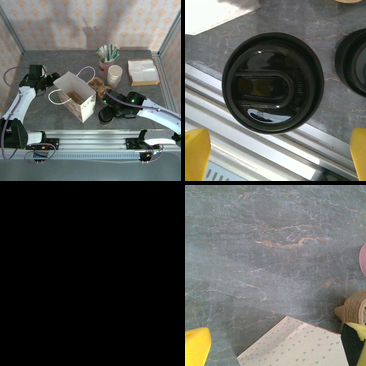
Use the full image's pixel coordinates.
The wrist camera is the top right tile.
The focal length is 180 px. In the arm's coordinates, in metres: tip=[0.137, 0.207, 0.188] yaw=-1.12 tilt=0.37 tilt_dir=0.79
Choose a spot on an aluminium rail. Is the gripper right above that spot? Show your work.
Aluminium rail: at (221, 120)
Where the gripper would land: (288, 104)
Gap right in the image ~ -0.116 m
Gap up in the image ~ -0.068 m
Image right, in the arm's axes = (cos(yaw), sin(yaw)) = (cos(-1.12), sin(-1.12)) = (0.436, -0.900)
Image up, in the arm's axes = (-sin(yaw), cos(yaw)) = (0.900, 0.436)
Move = gap right * image right + gap up * image up = -0.116 * (0.436, -0.900) + (-0.068) * (0.900, 0.436) = (-0.112, 0.075) m
Goal = tip + move = (0.137, 0.207) + (-0.112, 0.075) = (0.025, 0.282) m
Distance to move = sqrt((-0.112)**2 + 0.075**2) = 0.135 m
Lined up (within 0.02 m)? 0.135 >= 0.02, so no
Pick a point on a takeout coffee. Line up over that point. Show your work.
Takeout coffee: at (272, 82)
Where the gripper would land: (288, 104)
Gap right in the image ~ -0.013 m
Gap up in the image ~ 0.017 m
Image right, in the arm's axes = (cos(yaw), sin(yaw)) = (cos(-1.12), sin(-1.12)) = (0.436, -0.900)
Image up, in the arm's axes = (-sin(yaw), cos(yaw)) = (0.900, 0.436)
Move = gap right * image right + gap up * image up = -0.013 * (0.436, -0.900) + 0.017 * (0.900, 0.436) = (0.010, 0.019) m
Goal = tip + move = (0.137, 0.207) + (0.010, 0.019) = (0.147, 0.226) m
Distance to move = sqrt(0.010**2 + 0.019**2) = 0.021 m
Lined up already (within 0.02 m)? 0.021 >= 0.02, so no
